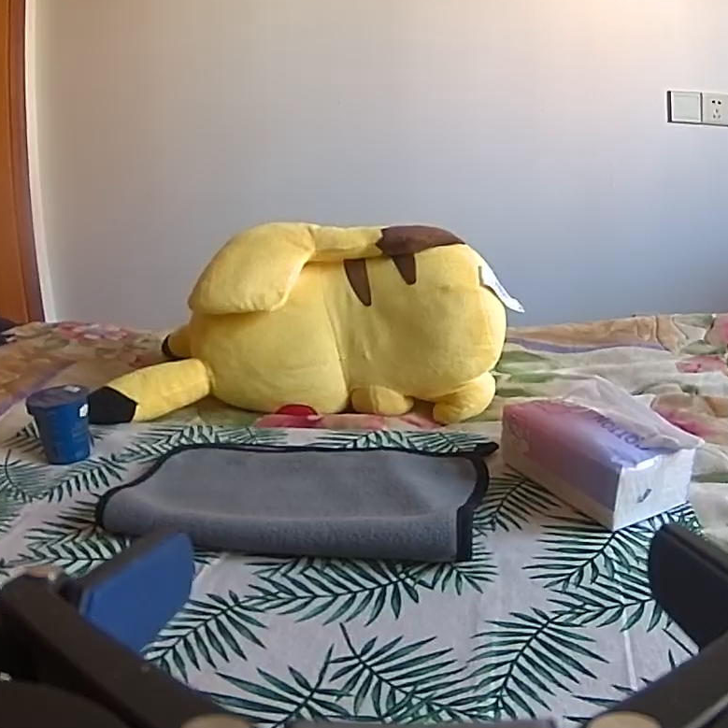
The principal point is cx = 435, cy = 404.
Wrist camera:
Input: Estimate the offset from the camera to the big yellow plush toy in centimeters, expressed along x right, y down, z forward.
Output: (-13.9, -6.4, 78.4)
Input: x, y, z in centimeters of the blue cup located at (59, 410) relative to the camera (x right, y down, z forward)?
Output: (-35.5, 3.9, 60.5)
Input: Roughly where is the pink tissue pack relative to the camera, in centimeters? Use x right, y down, z forward for the axes and give x, y, z.
Output: (14.2, 7.0, 48.9)
